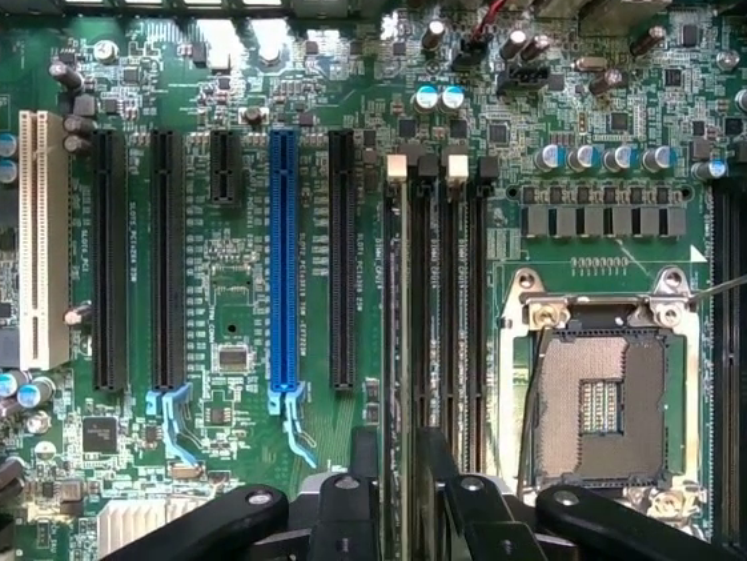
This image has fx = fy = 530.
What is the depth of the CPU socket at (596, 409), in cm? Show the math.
Actual size ≈ 4.8 cm
Edge pixels: (537, 409), (662, 409)
Apparent size = 662 - 537 = 125 px
Distance = focal length * actual size / apparent size = 530 * 4.8 / 125 = 20.4 cm
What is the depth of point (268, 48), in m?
0.189
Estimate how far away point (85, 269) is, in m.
0.186
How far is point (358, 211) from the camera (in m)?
0.191
